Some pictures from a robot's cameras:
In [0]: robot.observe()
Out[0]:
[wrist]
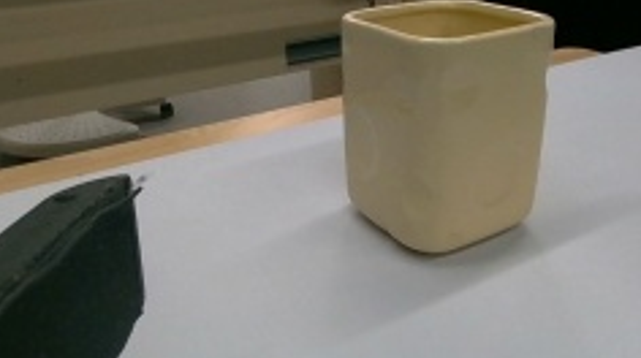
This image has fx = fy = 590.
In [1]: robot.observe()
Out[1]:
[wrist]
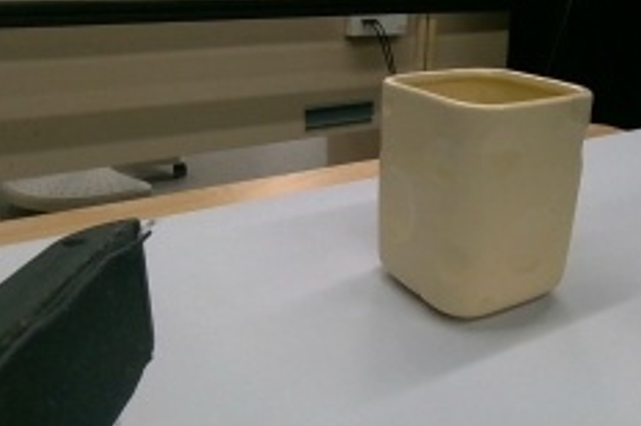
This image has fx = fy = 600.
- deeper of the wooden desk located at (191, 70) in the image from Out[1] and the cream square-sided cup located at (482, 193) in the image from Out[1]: The wooden desk
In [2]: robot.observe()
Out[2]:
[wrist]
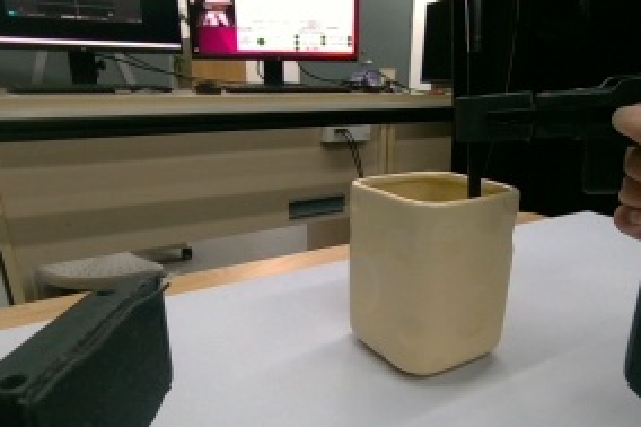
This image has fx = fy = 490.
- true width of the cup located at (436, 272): 0.097 m
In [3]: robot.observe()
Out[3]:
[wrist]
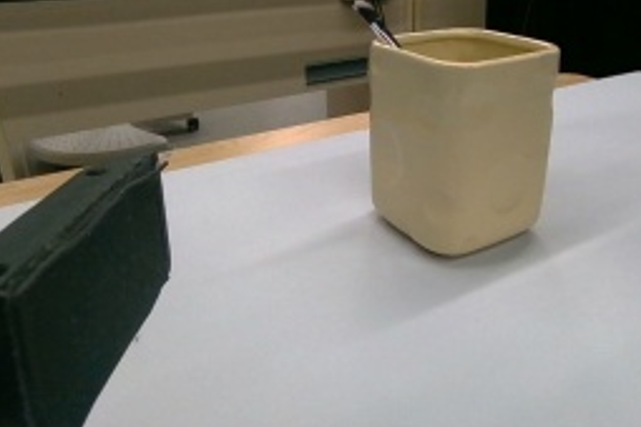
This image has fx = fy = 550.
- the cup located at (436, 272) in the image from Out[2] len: 0.136 m
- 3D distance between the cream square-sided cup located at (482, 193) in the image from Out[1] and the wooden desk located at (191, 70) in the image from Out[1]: 1.262 m
